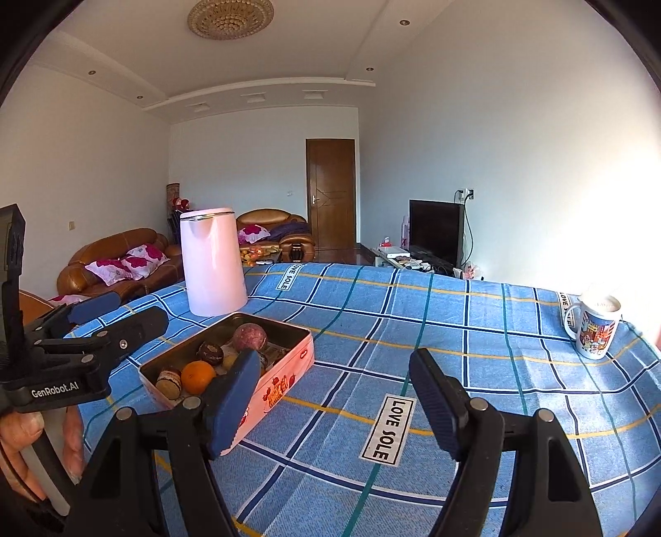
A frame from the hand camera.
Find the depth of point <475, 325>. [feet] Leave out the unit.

1.3

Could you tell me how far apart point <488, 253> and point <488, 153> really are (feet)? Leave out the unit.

2.2

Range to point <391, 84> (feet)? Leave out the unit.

7.9

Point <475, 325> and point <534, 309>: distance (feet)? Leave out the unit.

0.5

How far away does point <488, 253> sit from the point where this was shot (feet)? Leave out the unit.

4.8

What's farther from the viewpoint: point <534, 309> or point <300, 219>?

point <300, 219>

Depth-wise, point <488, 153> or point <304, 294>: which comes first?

point <304, 294>

